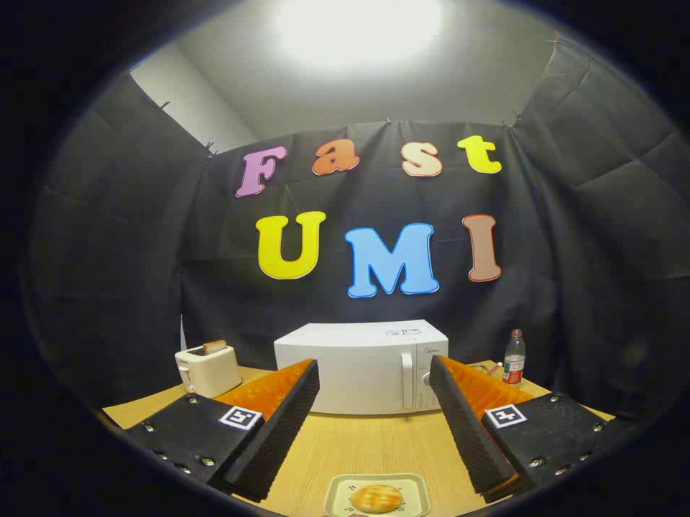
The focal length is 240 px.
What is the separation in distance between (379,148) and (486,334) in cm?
103.8

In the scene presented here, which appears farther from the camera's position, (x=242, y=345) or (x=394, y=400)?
(x=242, y=345)

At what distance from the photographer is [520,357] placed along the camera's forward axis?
43.4 cm

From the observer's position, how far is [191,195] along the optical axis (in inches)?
40.39

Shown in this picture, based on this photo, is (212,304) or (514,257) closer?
(514,257)

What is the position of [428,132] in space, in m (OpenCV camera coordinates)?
(0.387, -0.734, 0.964)

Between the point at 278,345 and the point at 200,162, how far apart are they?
4.234ft

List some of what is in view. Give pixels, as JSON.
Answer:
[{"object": "small pale plate", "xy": [413, 488]}, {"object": "table", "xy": [369, 445]}]

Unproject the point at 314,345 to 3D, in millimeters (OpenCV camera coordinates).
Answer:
(-72, 218, 486)

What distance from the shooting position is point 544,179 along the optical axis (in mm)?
695

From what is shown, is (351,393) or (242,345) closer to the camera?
(351,393)

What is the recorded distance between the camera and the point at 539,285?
668mm

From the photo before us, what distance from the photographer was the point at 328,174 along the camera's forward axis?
100.5 centimetres

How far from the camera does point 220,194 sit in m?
1.067

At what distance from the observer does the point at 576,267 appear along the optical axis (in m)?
0.537

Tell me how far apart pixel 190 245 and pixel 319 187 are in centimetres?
70.6

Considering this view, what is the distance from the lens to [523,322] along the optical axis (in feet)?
2.223

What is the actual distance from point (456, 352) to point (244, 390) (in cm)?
86.7
